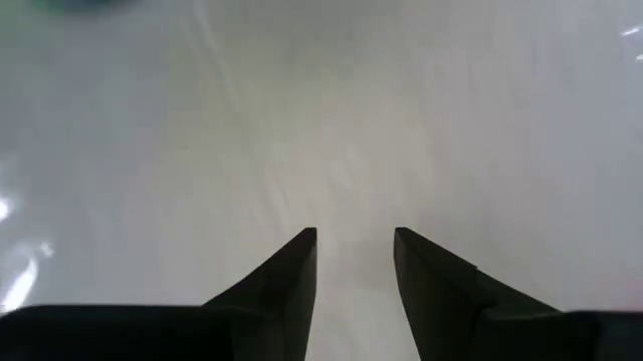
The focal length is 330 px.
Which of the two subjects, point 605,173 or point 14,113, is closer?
point 605,173

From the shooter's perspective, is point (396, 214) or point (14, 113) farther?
point (14, 113)

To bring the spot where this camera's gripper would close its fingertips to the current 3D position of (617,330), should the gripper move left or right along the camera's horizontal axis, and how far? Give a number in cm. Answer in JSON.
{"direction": "right", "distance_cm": 2.2}

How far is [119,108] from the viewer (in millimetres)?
261

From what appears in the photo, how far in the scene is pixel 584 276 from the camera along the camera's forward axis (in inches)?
6.63

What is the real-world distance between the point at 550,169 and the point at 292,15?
7.60 inches

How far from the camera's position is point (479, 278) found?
7.0 cm

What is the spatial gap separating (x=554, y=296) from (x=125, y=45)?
13.81 inches

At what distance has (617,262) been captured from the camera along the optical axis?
16.6 centimetres

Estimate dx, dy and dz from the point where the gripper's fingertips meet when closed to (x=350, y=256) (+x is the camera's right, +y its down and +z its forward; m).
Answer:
(0.006, 0.025, 0.090)

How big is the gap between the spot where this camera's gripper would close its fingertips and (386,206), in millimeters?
93

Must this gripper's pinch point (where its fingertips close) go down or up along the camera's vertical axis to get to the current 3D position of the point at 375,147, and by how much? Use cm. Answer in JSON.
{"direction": "up", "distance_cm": 4.2}

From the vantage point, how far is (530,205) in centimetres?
17.9

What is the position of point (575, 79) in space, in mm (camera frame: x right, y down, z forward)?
(141, -59, 181)

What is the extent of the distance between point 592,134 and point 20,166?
0.424 metres

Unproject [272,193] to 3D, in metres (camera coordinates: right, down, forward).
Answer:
(-0.034, 0.006, 0.218)

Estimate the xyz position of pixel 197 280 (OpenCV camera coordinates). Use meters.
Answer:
(-0.088, 0.066, 0.224)

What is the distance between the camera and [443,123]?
0.196 metres

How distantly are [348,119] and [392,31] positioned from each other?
2.55 inches

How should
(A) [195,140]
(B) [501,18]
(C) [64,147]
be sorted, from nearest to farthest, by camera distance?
(B) [501,18], (A) [195,140], (C) [64,147]

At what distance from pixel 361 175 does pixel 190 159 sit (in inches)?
4.97

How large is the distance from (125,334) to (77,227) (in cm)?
28.2

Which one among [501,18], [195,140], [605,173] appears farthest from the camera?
[195,140]

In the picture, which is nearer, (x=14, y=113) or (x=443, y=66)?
(x=443, y=66)

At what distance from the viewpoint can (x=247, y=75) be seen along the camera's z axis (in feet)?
0.768

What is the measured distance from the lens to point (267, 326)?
47mm

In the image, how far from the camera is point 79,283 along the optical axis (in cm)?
24.8
